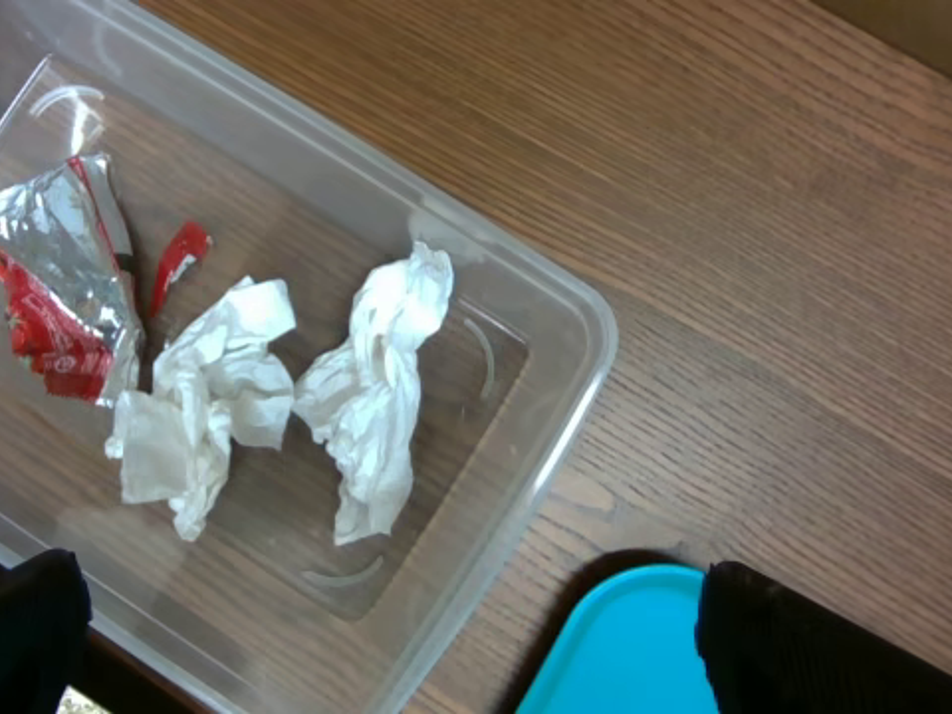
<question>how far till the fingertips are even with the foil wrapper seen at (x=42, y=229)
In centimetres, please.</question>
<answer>That'd be 23.4 centimetres.</answer>
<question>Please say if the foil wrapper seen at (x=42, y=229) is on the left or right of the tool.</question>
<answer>Easy: left.</answer>
